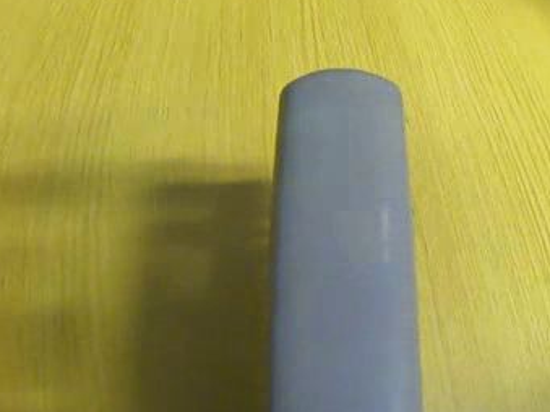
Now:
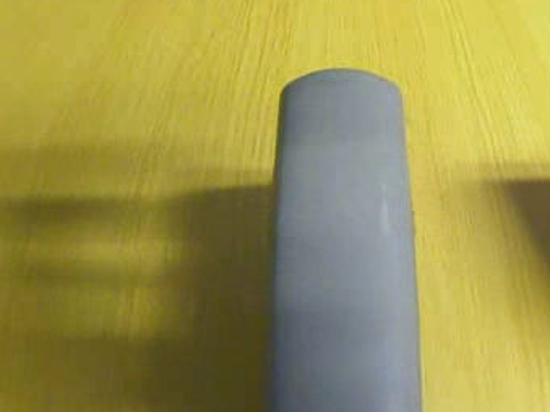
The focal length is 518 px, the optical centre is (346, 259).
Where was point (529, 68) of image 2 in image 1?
[410, 51]
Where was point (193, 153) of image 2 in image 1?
[53, 179]
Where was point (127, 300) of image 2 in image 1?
[3, 345]
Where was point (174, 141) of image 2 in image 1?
[34, 168]
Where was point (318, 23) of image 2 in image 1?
[183, 19]
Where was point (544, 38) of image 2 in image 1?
[428, 16]
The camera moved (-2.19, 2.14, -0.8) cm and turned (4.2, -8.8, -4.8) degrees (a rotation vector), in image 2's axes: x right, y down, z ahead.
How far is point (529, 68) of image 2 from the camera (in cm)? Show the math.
In image 1: (410, 51)
Lens distortion: too large to triangulate
Depth ≈ 28.0 cm
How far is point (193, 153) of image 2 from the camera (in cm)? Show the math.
In image 1: (53, 179)
Lens distortion: too large to triangulate
Depth ≈ 22.3 cm
